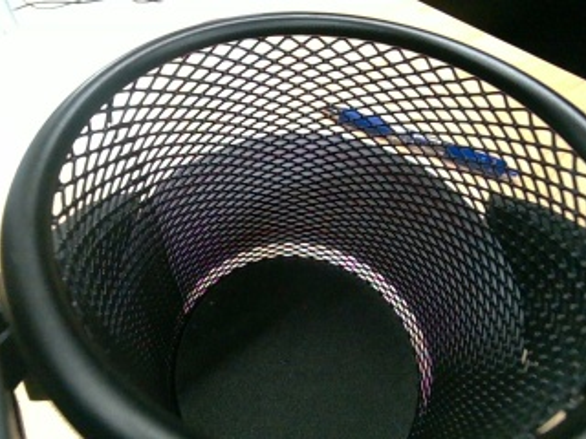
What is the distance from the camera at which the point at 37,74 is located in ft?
1.034

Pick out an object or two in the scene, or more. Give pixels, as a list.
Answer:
- pen [420, 141]
- cup [292, 357]

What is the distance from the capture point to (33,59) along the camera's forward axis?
1.079 feet

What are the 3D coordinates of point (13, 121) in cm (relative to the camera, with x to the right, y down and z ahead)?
(-19.8, -7.0, 27.6)

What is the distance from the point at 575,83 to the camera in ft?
1.234

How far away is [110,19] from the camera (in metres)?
0.385

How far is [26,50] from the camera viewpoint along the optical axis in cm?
33.8

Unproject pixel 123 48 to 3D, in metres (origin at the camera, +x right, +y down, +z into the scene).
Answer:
(-0.152, -0.153, 0.351)

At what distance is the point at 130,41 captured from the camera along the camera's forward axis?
36.1cm

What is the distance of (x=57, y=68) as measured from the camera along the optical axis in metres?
0.323

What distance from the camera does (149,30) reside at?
1.239 feet
